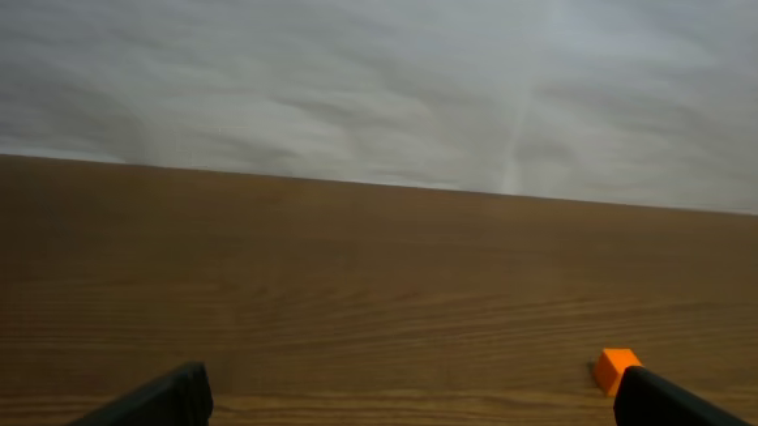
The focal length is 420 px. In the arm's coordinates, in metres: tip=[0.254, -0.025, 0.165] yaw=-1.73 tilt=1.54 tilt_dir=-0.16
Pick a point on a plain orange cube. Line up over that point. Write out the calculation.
Plain orange cube: at (613, 363)
Spot straight below the gripper: below the image
Error right in the image ~ 0.180 m
Error up in the image ~ 0.182 m
Image right, in the arm's axes = (cos(yaw), sin(yaw)) = (cos(-1.73), sin(-1.73)) = (-0.159, -0.987)
Image up, in the arm's axes = (-sin(yaw), cos(yaw)) = (0.987, -0.159)
Move = error right * image right + error up * image up = 0.180 * (-0.159, -0.987) + 0.182 * (0.987, -0.159) = (0.151, -0.207) m
New position = tip + move = (0.254, -0.025) + (0.151, -0.207) = (0.405, -0.232) m
Length of the move = sqrt(0.151**2 + (-0.207)**2) = 0.256 m
Lined up before moving (within 0.02 m)? 0.256 >= 0.02, so no
